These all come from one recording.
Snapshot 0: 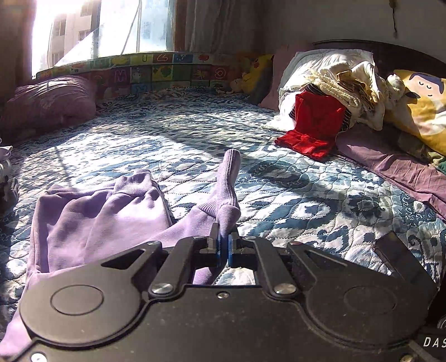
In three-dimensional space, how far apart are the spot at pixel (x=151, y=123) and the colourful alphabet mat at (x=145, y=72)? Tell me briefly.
Best guess: 86.6cm.
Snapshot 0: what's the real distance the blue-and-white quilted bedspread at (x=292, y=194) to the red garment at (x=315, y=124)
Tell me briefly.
Close to 41.7cm.
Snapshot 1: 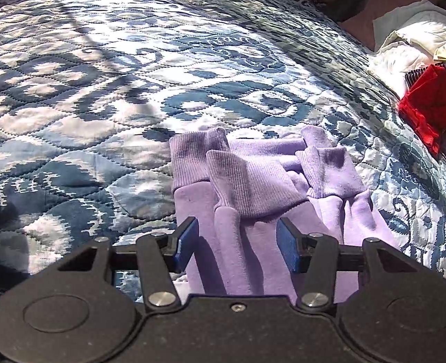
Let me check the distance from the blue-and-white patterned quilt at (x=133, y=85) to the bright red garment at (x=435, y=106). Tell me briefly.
Roughly 81.1cm in a straight line.
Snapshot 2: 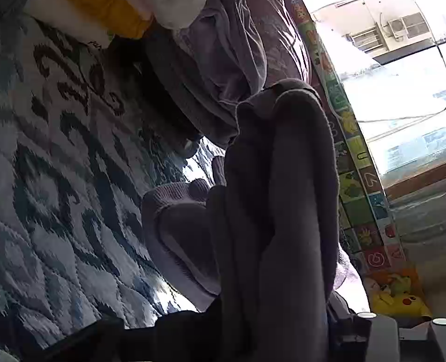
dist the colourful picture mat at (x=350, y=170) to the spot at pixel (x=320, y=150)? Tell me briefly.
Roughly 192.0cm in a straight line.
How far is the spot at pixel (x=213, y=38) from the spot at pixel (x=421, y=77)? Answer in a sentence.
They're about 176.1cm apart.
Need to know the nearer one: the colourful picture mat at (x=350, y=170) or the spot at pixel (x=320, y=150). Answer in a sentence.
The spot at pixel (x=320, y=150) is in front.
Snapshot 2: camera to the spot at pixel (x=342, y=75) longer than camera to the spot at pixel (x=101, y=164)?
Yes.
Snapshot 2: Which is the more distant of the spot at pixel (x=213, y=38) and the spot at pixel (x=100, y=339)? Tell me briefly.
Looks like the spot at pixel (x=213, y=38).
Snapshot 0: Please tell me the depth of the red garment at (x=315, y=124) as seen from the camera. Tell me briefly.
Approximately 70.0cm.
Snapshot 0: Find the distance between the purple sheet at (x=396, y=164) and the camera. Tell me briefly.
Roughly 50.6cm from the viewpoint.
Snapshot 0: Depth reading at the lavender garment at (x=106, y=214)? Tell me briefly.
Close to 28.4cm.
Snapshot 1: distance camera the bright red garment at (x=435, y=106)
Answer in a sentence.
Its depth is about 56.2cm.
